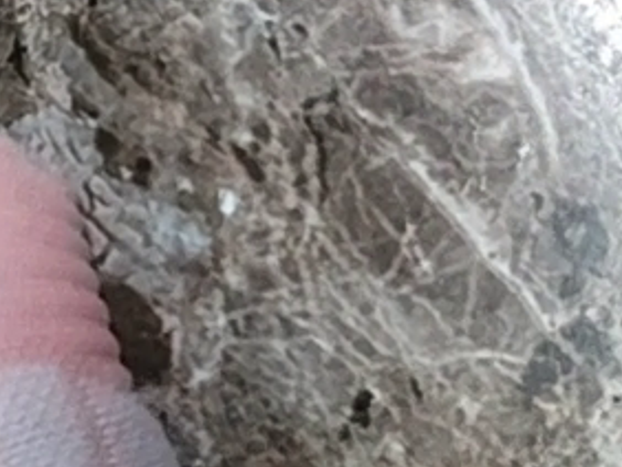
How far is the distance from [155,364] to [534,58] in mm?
70

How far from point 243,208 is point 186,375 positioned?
0.086ft

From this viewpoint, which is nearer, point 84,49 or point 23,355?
point 23,355

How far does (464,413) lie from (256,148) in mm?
48

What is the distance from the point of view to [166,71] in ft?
0.357

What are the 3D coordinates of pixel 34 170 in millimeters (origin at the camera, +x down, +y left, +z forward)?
(-9, 39, 102)

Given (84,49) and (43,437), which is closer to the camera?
(43,437)

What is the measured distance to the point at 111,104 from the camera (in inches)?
4.34

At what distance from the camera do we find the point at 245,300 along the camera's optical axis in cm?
10.8

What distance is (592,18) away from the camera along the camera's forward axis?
0.099 m

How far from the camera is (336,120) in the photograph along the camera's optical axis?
0.105 meters

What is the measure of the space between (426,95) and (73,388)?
6.1cm

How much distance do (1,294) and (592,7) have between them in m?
0.089

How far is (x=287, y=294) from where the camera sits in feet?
0.351

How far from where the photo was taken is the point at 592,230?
0.100 meters

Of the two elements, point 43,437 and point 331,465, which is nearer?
point 43,437

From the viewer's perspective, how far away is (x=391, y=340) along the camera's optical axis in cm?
10.5

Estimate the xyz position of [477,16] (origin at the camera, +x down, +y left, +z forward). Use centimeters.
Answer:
(-3.0, -2.4, 10.2)

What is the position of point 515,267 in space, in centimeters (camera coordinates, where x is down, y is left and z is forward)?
(0.5, -2.8, 10.2)

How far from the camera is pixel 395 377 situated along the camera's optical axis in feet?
0.344

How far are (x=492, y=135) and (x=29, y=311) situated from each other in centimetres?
6.6
